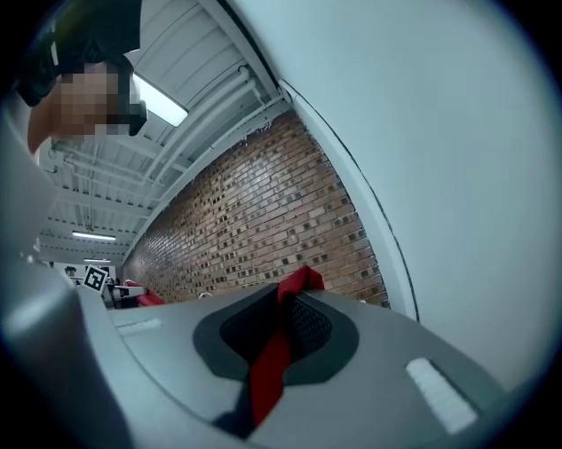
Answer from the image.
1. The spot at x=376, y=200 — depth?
Looks like 41.5 centimeters.
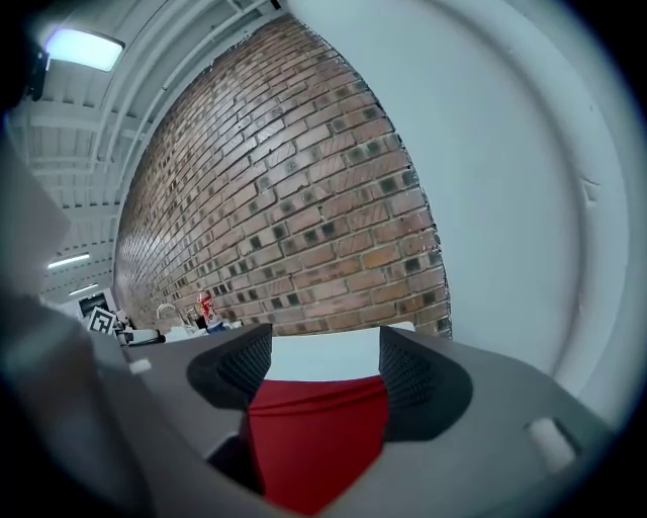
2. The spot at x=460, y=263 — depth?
Looks like 32.9 centimeters.
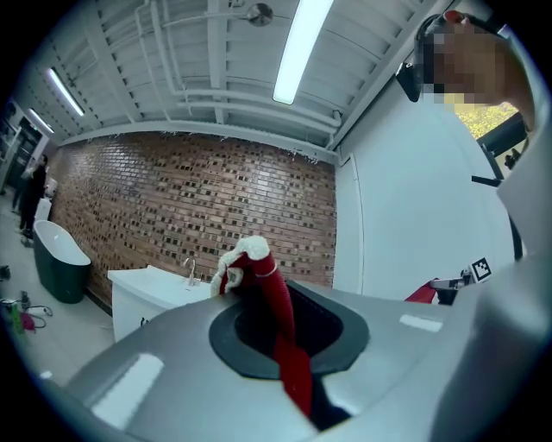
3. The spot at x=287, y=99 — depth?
Looks like 94.6 centimeters.
